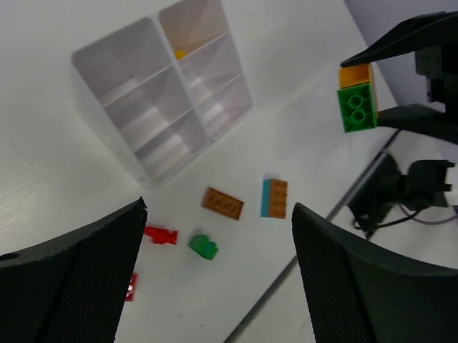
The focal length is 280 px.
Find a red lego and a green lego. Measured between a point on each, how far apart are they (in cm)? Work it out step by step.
Red lego: pixel (161, 236), depth ≈ 37.8 cm
Green lego: pixel (358, 112), depth ≈ 29.6 cm
Difference across the image ≈ 27.3 cm
Depth difference = 37.8 - 29.6 = 8.2 cm
Distance = √(difference across the image² + depth difference²) = √(27.3² + 8.2²) = 28.5 cm
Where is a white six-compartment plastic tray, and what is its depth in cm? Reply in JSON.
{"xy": [156, 107], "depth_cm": 40.4}
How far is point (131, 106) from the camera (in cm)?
36.4
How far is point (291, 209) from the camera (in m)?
0.511
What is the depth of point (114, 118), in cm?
36.1
